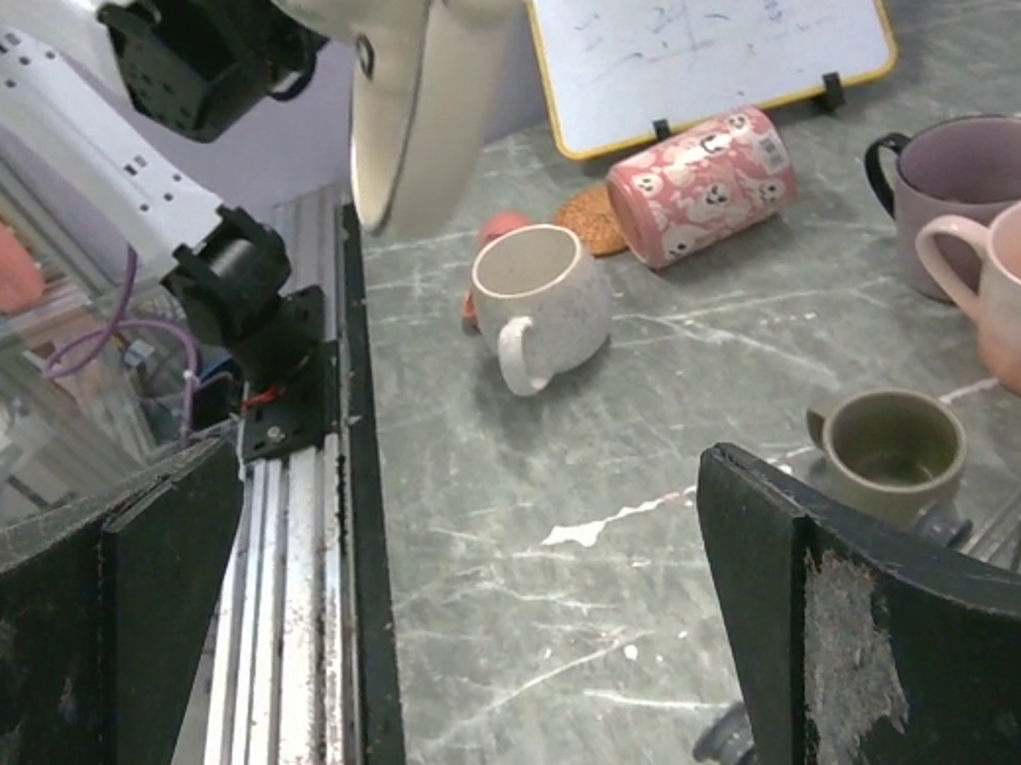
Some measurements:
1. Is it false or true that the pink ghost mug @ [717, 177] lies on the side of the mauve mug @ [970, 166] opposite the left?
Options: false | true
false
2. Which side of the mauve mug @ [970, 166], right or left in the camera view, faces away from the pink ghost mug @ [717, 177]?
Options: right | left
right
